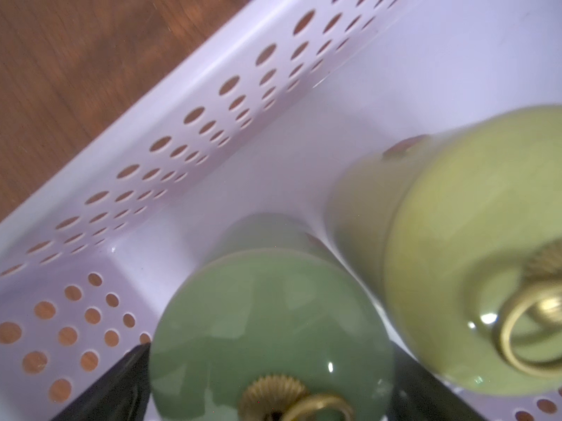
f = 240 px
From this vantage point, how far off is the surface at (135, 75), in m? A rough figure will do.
0.14 metres
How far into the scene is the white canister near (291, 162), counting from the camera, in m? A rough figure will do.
No white canister in view, so I can't say.
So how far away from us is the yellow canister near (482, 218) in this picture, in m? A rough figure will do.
0.06 metres
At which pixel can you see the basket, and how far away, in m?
(153, 146), 0.08 metres
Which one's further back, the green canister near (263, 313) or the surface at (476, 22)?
The surface at (476, 22)
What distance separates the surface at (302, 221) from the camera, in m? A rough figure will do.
0.15 metres
